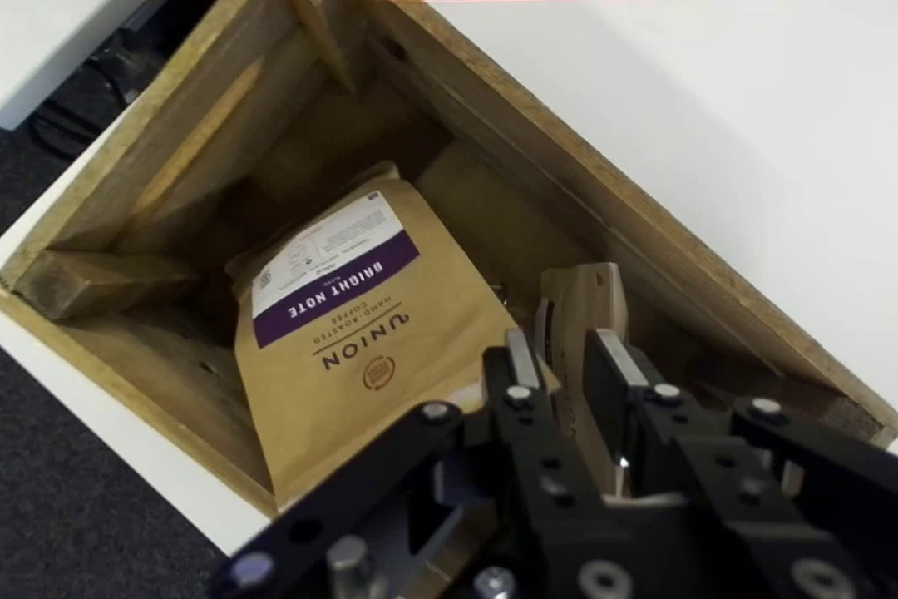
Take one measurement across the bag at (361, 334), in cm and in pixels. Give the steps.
Actual size ≈ 13.0 cm
Edges: (251, 414), (467, 258)
Size in the image = √((467 − 251)² + (414 − 258)²) = 266 px
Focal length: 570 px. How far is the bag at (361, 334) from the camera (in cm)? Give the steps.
Depth = focal length × actual size / size in the image = 570 × 13.0 / 266 = 27.9 cm
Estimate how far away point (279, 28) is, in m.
0.275
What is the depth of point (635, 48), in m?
0.388
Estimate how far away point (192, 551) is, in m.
1.178
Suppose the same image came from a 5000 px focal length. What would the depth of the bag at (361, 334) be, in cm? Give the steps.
Depth = focal length × actual size / size in the image = 5000 × 13.0 / 266 = 244.4 cm
